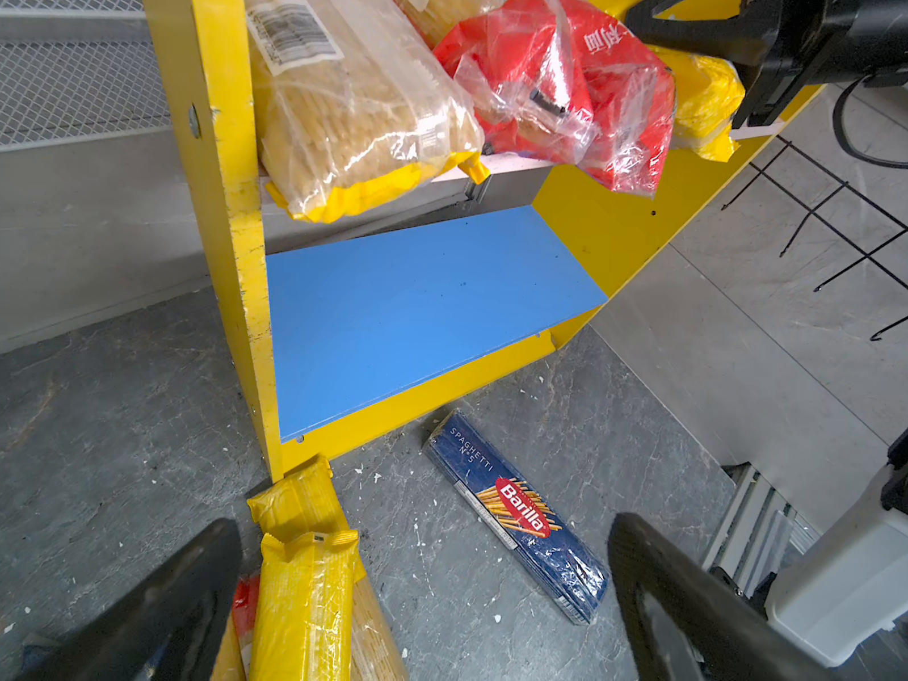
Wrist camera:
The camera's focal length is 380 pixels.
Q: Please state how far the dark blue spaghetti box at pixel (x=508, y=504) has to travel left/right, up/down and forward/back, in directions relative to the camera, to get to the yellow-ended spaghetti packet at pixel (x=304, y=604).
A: Left 209 millimetres, down 22 millimetres and back 135 millimetres.
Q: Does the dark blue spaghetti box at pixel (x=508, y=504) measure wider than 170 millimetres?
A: No.
